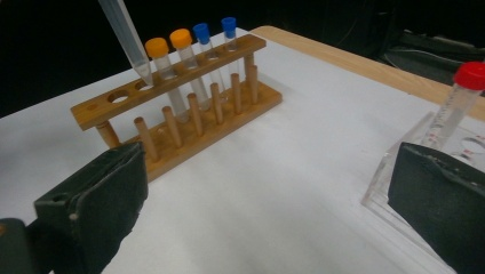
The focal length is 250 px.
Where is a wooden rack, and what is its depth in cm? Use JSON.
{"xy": [174, 139], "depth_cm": 28.3}
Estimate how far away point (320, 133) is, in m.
0.317
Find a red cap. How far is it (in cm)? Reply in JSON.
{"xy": [470, 73], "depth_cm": 16.9}
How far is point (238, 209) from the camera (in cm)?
24.8
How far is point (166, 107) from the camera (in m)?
0.256
